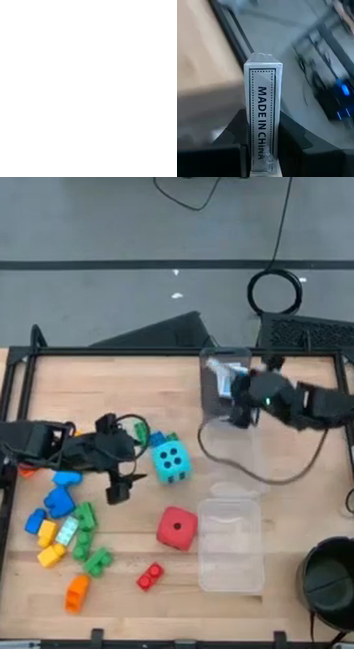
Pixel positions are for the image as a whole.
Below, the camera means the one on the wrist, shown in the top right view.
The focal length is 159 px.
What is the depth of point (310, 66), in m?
2.62
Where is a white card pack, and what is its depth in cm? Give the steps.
Position in the image: (262, 88)
Edges: (246, 114), (279, 114)
Span in the image = 279 − 246 = 33 px
True span ≈ 1.6 cm
Depth = focal length × true span / span in the image = 159 × 1.6 / 33 = 7.7 cm
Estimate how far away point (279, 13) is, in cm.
300.3
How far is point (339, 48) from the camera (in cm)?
214.8
